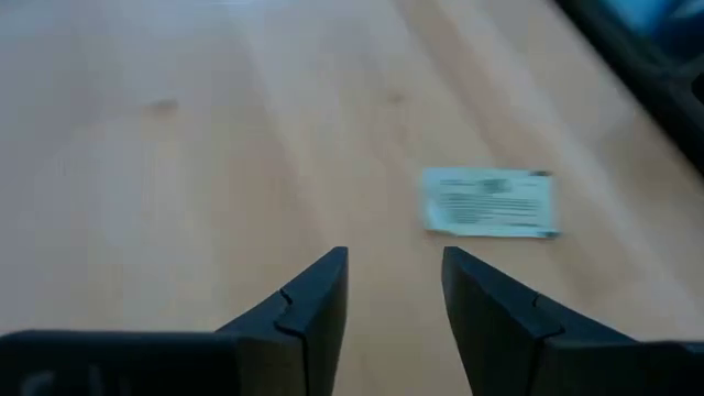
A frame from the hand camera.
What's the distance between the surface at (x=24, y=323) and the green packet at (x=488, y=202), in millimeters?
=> about 214 millimeters
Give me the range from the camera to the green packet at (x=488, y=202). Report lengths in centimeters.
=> about 17.3 centimeters
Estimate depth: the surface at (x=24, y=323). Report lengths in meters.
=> about 0.150 meters
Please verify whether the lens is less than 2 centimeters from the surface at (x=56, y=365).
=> no
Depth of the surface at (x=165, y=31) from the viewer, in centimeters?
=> about 21.9 centimeters
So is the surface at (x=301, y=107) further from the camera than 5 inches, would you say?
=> yes
